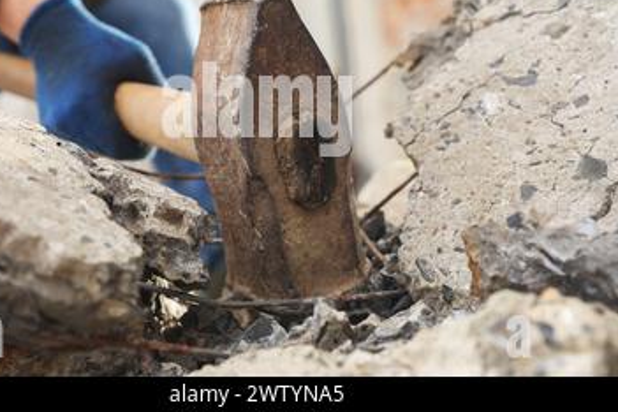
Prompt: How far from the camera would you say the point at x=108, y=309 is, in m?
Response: Roughly 0.747 metres from the viewpoint.

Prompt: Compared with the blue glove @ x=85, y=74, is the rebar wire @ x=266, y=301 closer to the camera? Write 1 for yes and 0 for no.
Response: 1

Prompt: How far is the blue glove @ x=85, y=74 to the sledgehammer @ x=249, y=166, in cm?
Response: Roughly 25.2 centimetres in a straight line.

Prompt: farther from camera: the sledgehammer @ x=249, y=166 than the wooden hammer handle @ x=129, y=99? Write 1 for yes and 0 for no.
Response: 0

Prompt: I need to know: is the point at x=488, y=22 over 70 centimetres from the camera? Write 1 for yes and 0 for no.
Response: 1

